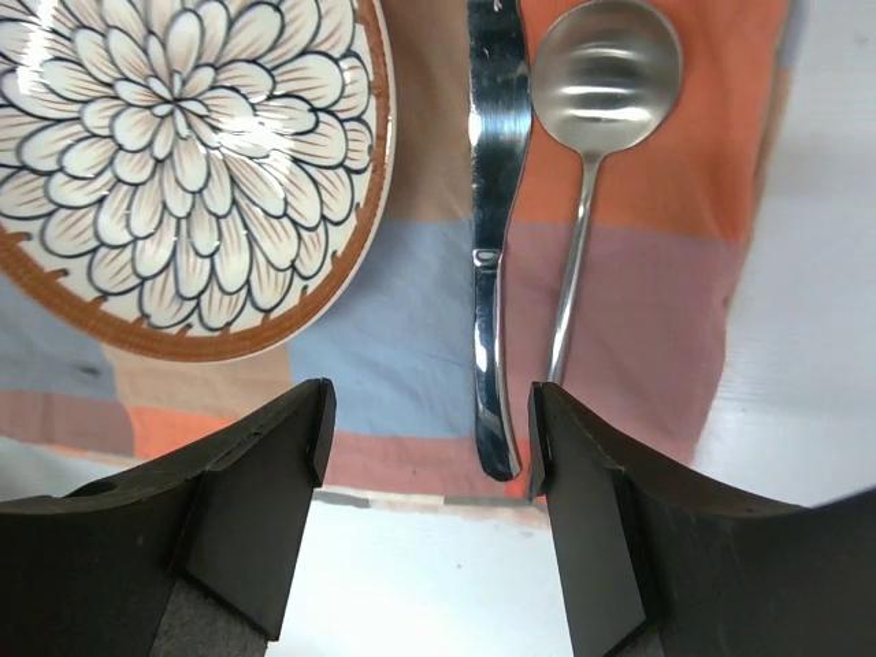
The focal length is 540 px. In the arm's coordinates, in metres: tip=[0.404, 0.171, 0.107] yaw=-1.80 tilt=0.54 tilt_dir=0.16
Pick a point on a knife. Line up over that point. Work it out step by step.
Knife: at (493, 247)
Spot straight below the gripper: (480, 302)
Offset right in the picture ≈ 0.005 m
Offset up in the picture ≈ 0.024 m
Picture right, in the arm's axes = (cos(yaw), sin(yaw)) = (cos(-1.80), sin(-1.80)) = (-0.227, -0.974)
Picture up, in the arm's axes = (-sin(yaw), cos(yaw)) = (0.974, -0.227)
Move = offset right × picture right + offset up × picture up = 0.005 × (-0.227, -0.974) + 0.024 × (0.974, -0.227) = (0.022, -0.010) m
New position = tip + move = (0.404, 0.171) + (0.022, -0.010) = (0.426, 0.161) m
Distance to move = √(0.022² + (-0.010)²) = 0.024 m
Lined up already (within 0.02 m)? 0.024 ≥ 0.02, so no
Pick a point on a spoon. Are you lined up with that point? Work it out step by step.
Spoon: at (602, 70)
Spot straight below the gripper: (480, 302)
Offset right in the picture ≈ 0.041 m
Offset up in the picture ≈ 0.085 m
Picture right, in the arm's axes = (cos(yaw), sin(yaw)) = (cos(-1.80), sin(-1.80)) = (-0.227, -0.974)
Picture up, in the arm's axes = (-sin(yaw), cos(yaw)) = (0.974, -0.227)
Move = offset right × picture right + offset up × picture up = 0.041 × (-0.227, -0.974) + 0.085 × (0.974, -0.227) = (0.073, -0.059) m
New position = tip + move = (0.404, 0.171) + (0.073, -0.059) = (0.477, 0.112) m
Distance to move = √(0.073² + (-0.059)²) = 0.094 m
Lined up (within 0.02 m)? 0.094 ≥ 0.02, so no
